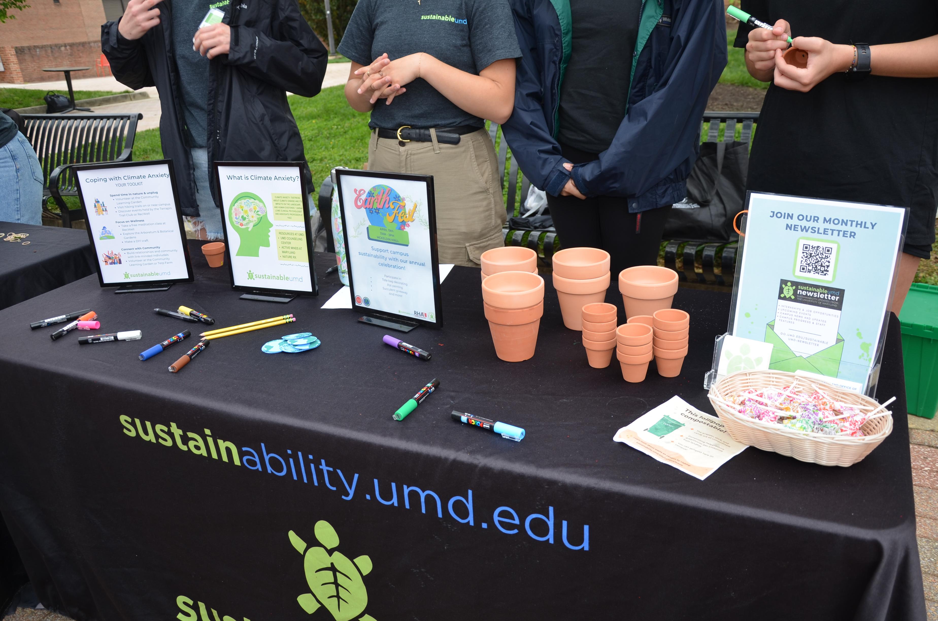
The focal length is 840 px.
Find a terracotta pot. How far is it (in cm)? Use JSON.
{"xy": [513, 290], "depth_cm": 157.7}
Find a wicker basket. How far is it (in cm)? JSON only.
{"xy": [792, 436], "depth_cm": 119.4}
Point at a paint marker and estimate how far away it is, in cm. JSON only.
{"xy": [490, 426], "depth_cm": 136.6}
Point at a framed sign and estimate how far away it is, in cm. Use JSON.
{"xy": [819, 284], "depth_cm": 134.3}
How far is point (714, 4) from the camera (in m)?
1.95
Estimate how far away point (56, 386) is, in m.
1.65
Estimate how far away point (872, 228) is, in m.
1.28
